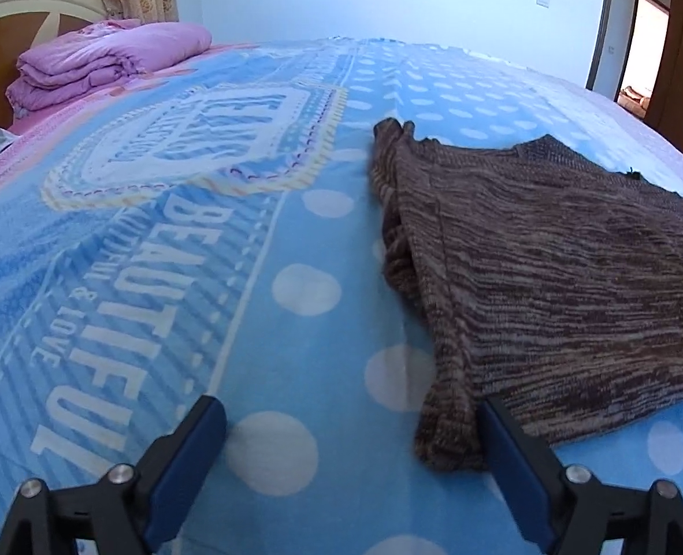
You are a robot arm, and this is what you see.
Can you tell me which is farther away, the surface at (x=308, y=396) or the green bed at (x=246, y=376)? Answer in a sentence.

I don't see a green bed.

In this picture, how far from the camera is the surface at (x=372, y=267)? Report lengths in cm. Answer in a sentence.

I'd estimate 16.7 centimeters.

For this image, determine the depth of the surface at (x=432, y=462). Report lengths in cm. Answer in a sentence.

The surface at (x=432, y=462) sits about 9.8 centimeters away.

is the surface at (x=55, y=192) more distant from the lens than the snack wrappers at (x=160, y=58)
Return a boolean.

I'd need a view that shows the snack wrappers, and this one doesn't.

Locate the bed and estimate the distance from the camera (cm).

(x=184, y=317), 14.0 centimeters

